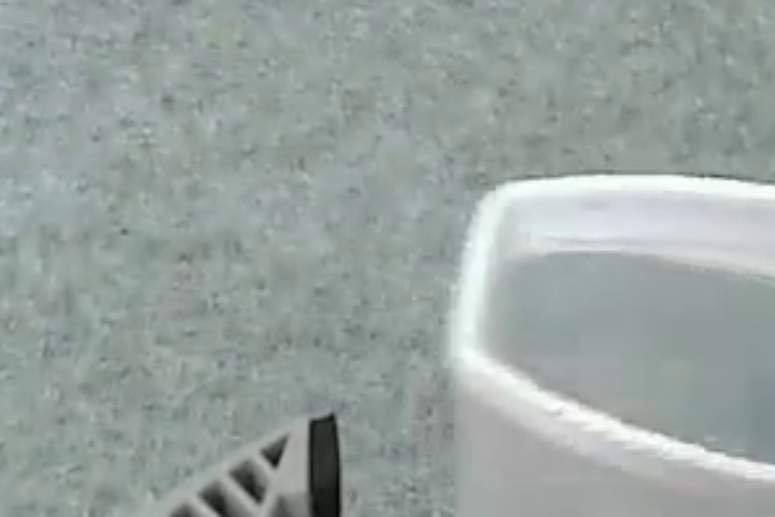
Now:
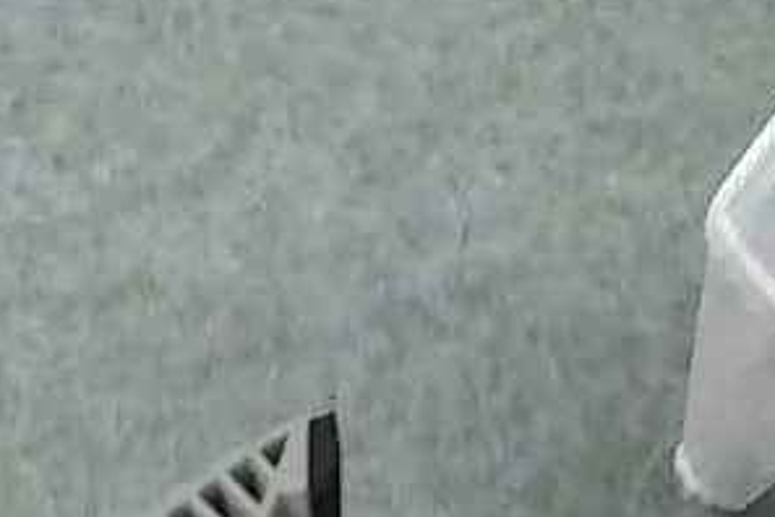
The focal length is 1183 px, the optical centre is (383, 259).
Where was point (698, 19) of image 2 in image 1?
out of view
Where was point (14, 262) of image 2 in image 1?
[107, 196]
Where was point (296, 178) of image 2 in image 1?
[398, 168]
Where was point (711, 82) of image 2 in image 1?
out of view
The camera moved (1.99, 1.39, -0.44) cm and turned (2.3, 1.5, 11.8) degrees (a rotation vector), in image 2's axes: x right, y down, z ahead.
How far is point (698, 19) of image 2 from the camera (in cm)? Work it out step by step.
Same point in image 1: out of view, so can't triangulate
Estimated depth: about 46.5 cm
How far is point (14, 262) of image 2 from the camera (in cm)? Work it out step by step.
Same point in image 1: (107, 196)
Lens distortion: small
With the camera's turn undone = (107, 196) rotated by (-2.3, -1.5, -11.8) degrees = (72, 304)
Shift in x = 72 - 14 = 58 px
Pixels from centre = 72 - 383 = -311 px
Depth = (focal length * move right - pixels from centre * move ahead) / shift = (1183 * 1.99 - (-311) * (-0.44)) / 58 = (2354.17 - 136.84) / 58 = 2217.33 / 58 = 38.2 cm
